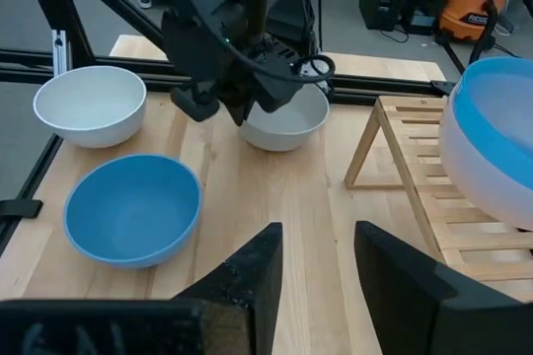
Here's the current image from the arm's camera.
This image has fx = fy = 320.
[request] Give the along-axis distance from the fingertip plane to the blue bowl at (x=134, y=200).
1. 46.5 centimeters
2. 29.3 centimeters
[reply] 2
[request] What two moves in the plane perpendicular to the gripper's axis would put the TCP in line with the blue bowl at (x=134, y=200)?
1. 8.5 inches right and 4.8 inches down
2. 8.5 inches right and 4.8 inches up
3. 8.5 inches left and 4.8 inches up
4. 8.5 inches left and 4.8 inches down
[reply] 4
